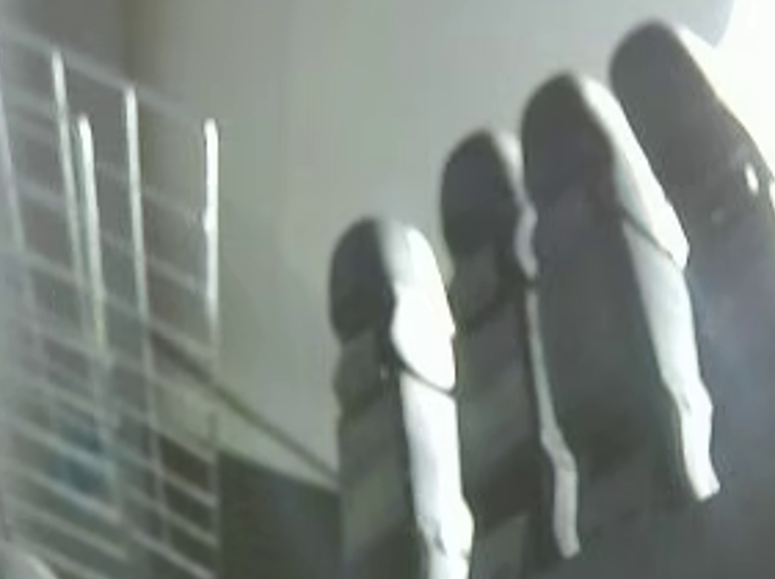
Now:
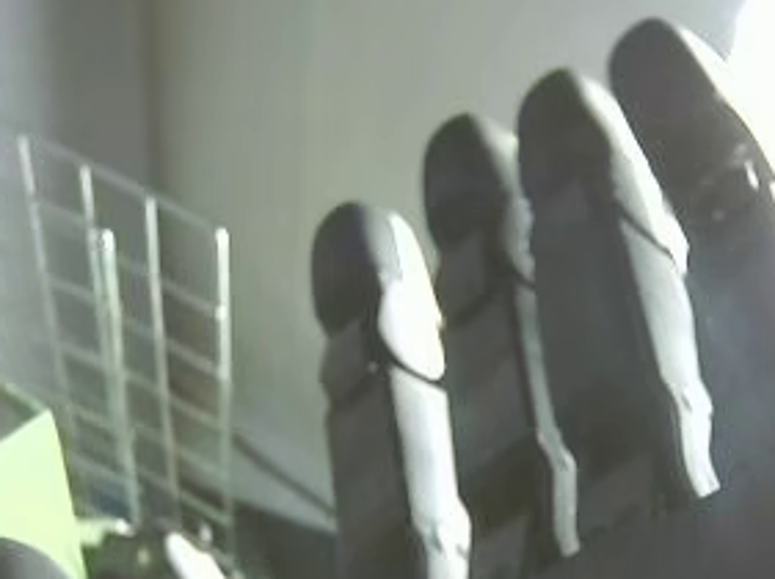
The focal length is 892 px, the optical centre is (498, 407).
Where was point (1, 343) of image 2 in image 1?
out of view
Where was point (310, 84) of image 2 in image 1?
out of view
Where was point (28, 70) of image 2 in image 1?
out of view
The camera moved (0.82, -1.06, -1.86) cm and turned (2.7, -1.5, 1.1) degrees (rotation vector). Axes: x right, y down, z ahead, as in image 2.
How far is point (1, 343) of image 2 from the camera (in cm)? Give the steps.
Same point in image 1: out of view, so can't triangulate
Depth ≈ 41.6 cm
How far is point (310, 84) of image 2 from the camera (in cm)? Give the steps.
Same point in image 1: out of view, so can't triangulate
Depth ≈ 42.9 cm
